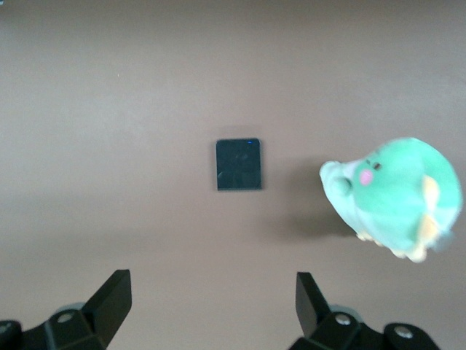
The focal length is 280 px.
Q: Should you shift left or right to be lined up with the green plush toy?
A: right
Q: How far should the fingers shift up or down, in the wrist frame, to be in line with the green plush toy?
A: up 0.024 m
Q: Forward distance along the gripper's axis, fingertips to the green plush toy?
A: 0.123 m
